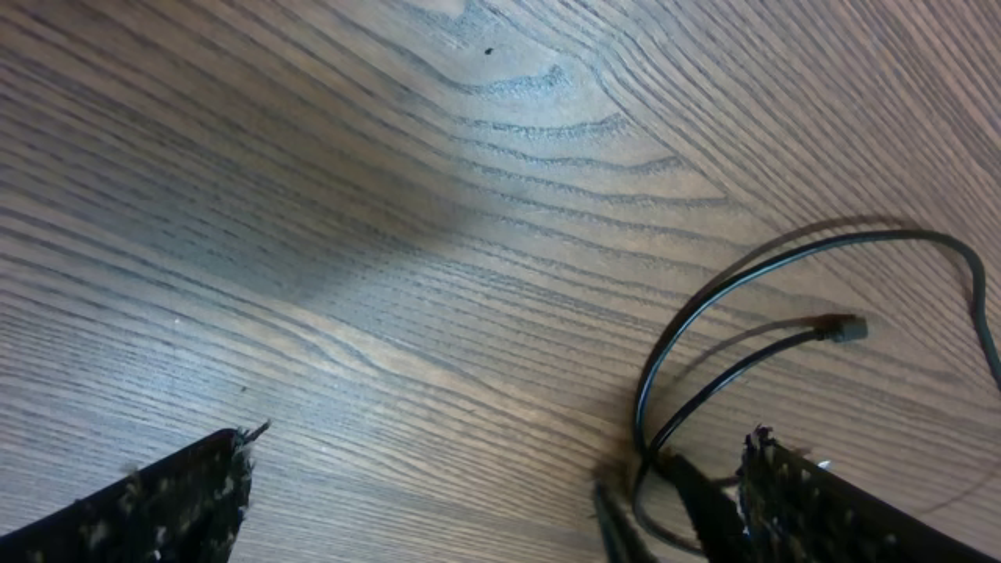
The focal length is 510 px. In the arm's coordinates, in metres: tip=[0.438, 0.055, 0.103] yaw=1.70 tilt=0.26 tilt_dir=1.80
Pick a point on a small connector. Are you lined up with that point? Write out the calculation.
Small connector: pixel (839, 327)
Spot straight below the gripper: (425, 253)
Error right in the image ≈ 0.215 m
Error up in the image ≈ -0.062 m
Image right, in the arm's axes = (cos(yaw), sin(yaw)) = (cos(1.70), sin(1.70)) = (-0.129, 0.992)
Image up, in the arm's axes = (-sin(yaw), cos(yaw)) = (-0.992, -0.129)
Move = error right * image right + error up * image up = 0.215 * (-0.129, 0.992) + (-0.062) * (-0.992, -0.129) = (0.034, 0.221) m
Target = tip + move = (0.438, 0.055) + (0.034, 0.221) = (0.472, 0.276) m
Distance to move = sqrt(0.034^2 + 0.221^2) = 0.224 m
Lined up (within 0.02 m)? 0.224 >= 0.02, so no
